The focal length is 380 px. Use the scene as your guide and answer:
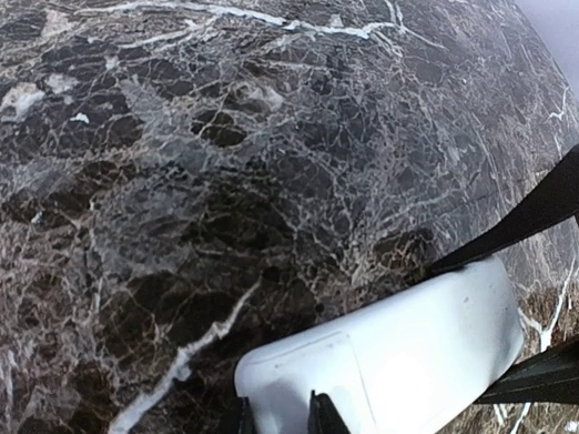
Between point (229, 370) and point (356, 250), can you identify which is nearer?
point (229, 370)

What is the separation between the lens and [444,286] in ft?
0.445

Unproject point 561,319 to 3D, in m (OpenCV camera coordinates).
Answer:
(0.192, 0.072, 0.214)

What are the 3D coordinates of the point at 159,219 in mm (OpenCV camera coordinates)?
(-39, 1, 110)

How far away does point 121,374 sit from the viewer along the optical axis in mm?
92

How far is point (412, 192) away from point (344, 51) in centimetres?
7.8

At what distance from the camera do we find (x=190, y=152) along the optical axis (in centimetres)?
12.2

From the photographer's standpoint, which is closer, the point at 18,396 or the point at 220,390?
the point at 18,396

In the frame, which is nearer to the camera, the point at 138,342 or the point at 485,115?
the point at 138,342

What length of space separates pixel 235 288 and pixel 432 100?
0.521 ft

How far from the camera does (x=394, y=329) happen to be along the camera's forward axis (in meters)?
0.119

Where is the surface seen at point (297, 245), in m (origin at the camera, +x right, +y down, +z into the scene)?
(0.003, 0.010, 0.131)

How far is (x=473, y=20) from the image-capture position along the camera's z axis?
0.292 metres

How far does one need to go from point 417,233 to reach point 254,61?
101 millimetres

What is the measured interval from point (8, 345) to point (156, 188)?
0.214 feet

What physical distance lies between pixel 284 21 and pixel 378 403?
0.164 metres

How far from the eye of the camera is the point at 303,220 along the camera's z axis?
0.444 ft

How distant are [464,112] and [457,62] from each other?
1.96 inches

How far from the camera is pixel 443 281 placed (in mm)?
137

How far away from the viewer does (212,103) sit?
0.432ft

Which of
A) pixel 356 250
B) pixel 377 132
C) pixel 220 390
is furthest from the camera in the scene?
pixel 377 132

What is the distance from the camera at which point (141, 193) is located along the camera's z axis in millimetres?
110

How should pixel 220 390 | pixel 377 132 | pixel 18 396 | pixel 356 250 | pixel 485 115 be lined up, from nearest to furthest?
pixel 18 396, pixel 220 390, pixel 356 250, pixel 377 132, pixel 485 115
